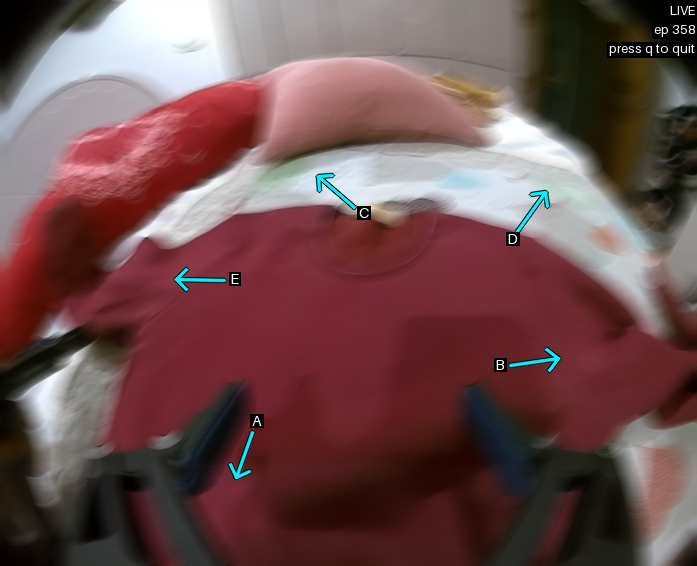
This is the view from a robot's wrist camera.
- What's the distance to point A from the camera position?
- 11.7 cm
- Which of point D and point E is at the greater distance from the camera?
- point D
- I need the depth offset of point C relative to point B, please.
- 19.5 cm
